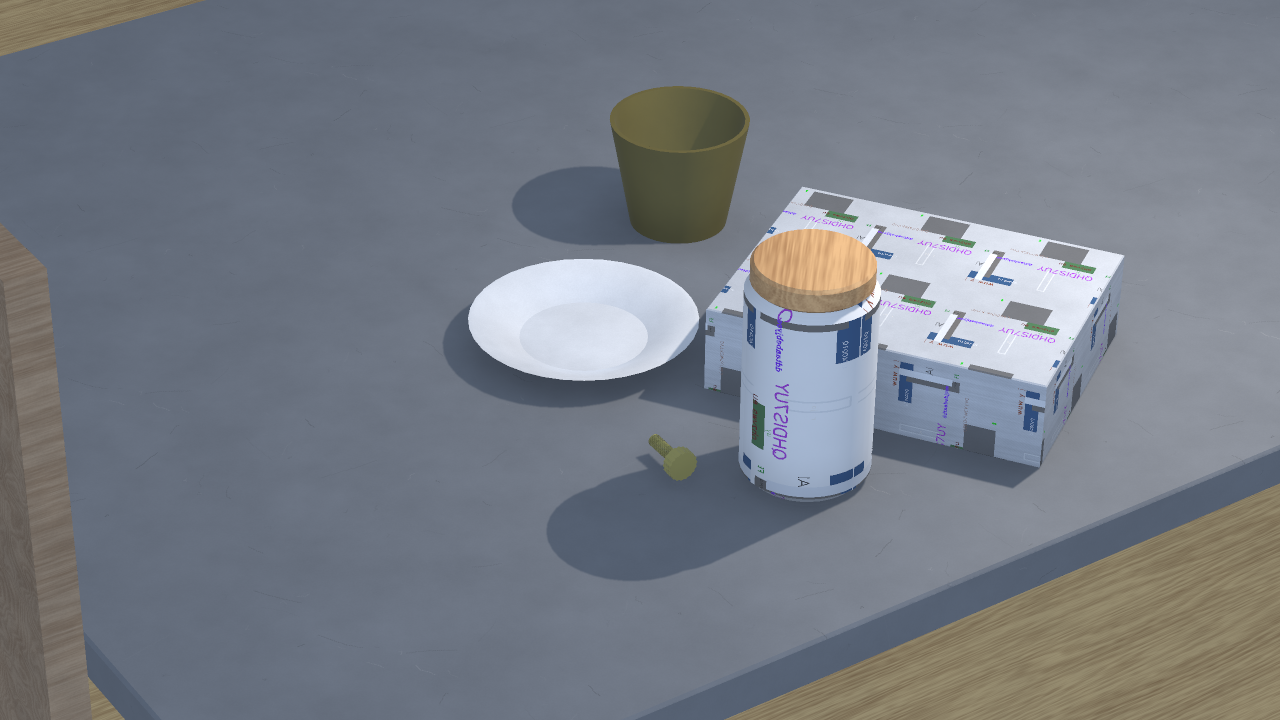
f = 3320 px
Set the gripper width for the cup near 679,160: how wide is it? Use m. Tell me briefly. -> Close to 0.08 metres.
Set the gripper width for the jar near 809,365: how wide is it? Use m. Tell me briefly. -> Close to 0.08 metres.
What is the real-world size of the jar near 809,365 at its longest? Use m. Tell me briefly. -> Around 0.16 metres long.
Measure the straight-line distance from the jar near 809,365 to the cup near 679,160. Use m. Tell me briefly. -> About 0.30 metres.
